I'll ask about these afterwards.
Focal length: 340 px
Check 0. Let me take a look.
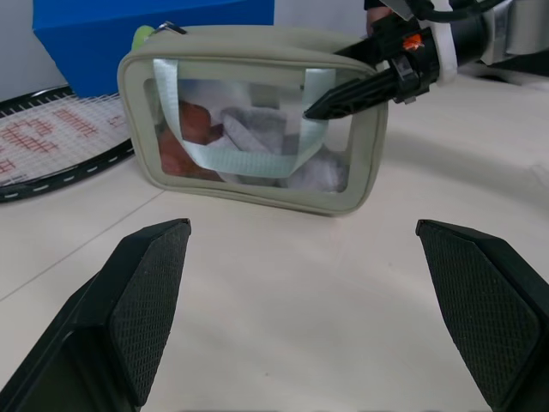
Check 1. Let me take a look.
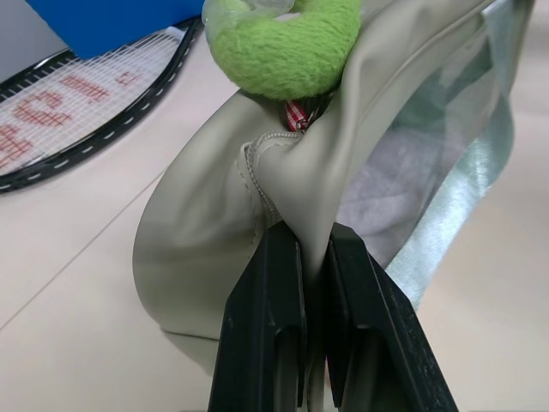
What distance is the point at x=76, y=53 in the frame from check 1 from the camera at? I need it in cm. 44.6 centimeters
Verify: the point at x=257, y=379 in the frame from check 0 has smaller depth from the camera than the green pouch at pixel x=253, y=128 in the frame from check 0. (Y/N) Y
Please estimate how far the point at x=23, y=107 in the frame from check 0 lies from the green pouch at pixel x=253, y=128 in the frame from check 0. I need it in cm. 37.9 centimeters
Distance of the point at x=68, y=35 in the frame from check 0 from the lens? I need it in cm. 42.7 centimeters
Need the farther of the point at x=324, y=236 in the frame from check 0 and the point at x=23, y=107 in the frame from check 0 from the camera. The point at x=23, y=107 in the frame from check 0
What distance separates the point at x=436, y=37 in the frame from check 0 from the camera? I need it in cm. 23.8 centimeters
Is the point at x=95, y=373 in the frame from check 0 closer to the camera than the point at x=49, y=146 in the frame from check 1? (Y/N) Y
